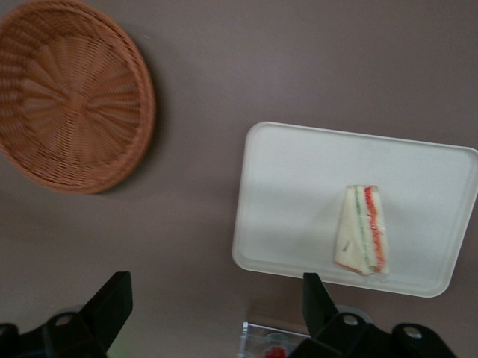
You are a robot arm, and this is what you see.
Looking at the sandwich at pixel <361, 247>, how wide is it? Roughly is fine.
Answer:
Maybe 8 centimetres.
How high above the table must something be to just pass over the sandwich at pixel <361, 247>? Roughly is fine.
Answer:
Its top is 7 centimetres up.
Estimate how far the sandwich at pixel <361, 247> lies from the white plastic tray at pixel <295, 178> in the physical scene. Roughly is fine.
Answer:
They're about 15 centimetres apart.
